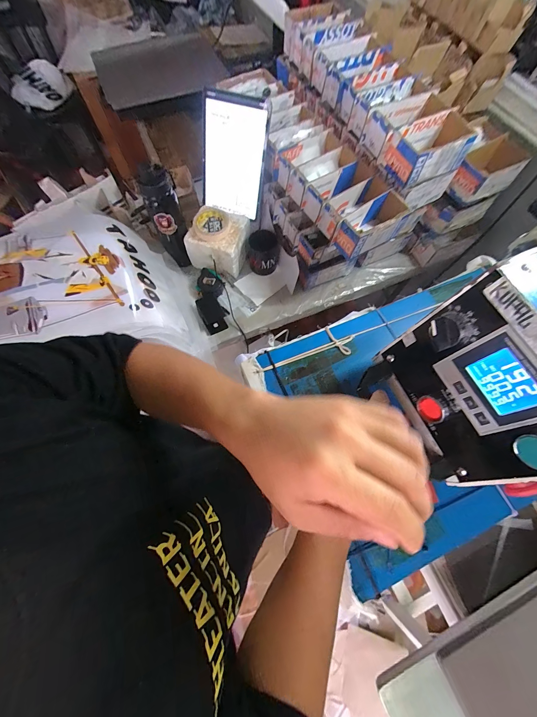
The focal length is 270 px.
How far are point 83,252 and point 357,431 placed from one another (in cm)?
62.7

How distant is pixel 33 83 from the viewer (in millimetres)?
1686

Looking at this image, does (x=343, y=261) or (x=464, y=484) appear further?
(x=343, y=261)

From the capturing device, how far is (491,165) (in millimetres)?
736

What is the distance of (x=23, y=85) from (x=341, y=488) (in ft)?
9.337

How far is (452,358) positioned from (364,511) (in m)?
0.172

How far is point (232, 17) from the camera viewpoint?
1.510 meters

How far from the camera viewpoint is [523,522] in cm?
53.9

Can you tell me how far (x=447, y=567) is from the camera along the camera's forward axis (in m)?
0.529

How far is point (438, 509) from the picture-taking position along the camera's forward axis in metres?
0.424

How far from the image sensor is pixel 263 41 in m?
1.650

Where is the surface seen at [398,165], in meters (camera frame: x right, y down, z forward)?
(0.287, -0.423, 0.605)

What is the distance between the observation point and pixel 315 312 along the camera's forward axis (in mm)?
788

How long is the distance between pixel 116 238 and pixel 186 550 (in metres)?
0.621

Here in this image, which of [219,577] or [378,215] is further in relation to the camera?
[378,215]

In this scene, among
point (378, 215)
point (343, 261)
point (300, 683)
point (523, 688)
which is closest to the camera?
point (300, 683)

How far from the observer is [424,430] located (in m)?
0.294

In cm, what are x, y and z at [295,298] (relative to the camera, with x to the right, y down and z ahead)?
(7.6, -16.9, 78.0)

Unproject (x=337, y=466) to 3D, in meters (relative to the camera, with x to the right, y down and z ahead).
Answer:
(0.038, 0.059, 0.151)

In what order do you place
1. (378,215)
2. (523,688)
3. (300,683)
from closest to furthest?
(300,683) → (523,688) → (378,215)

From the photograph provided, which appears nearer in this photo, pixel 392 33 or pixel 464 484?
pixel 464 484

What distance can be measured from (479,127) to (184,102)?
105.6cm

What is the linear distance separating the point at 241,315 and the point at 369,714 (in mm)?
1432
